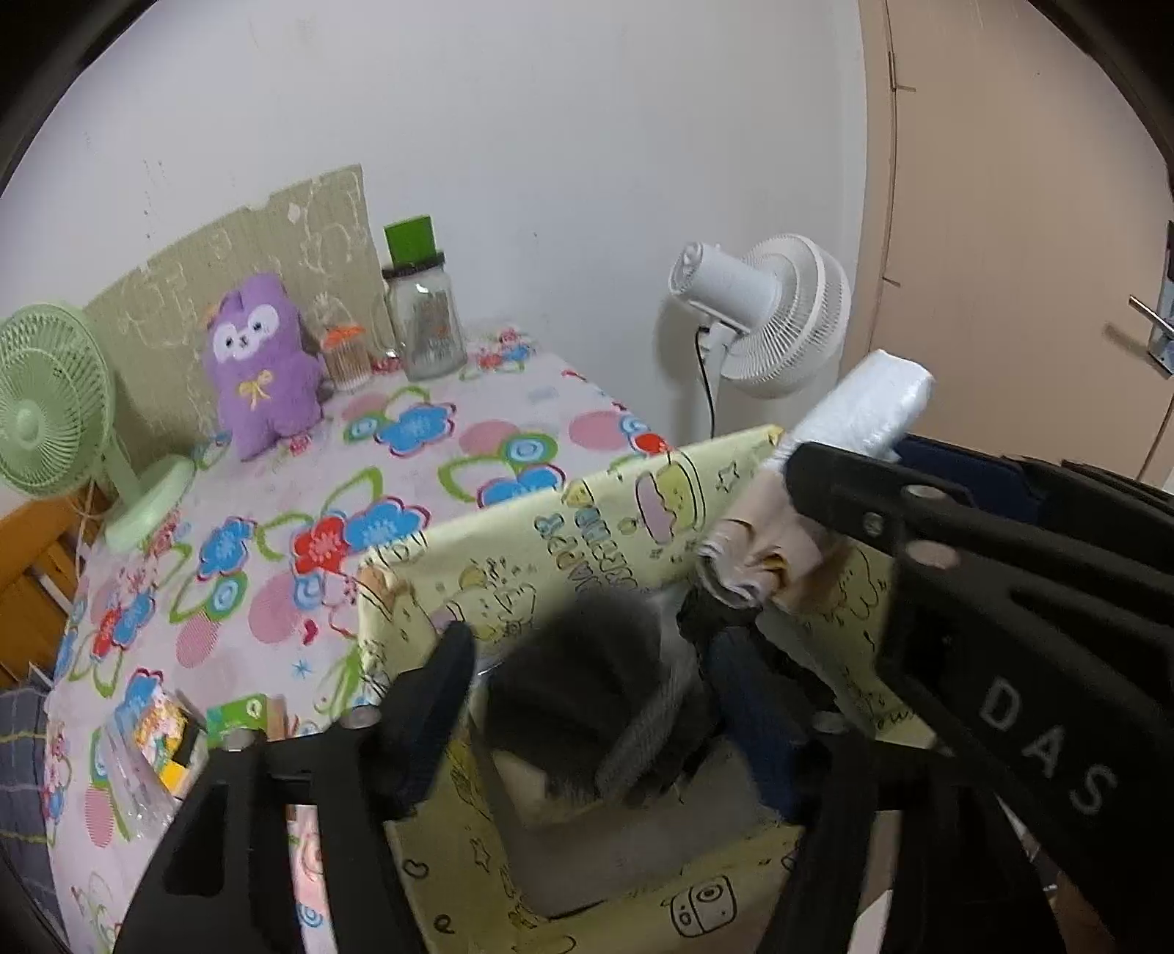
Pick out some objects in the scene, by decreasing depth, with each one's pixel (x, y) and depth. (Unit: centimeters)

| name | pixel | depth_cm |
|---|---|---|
| white fan | [779, 312] | 58.8 |
| glass jar | [420, 300] | 42.5 |
| purple plush toy | [259, 368] | 38.0 |
| rolled white cloth | [761, 547] | 10.6 |

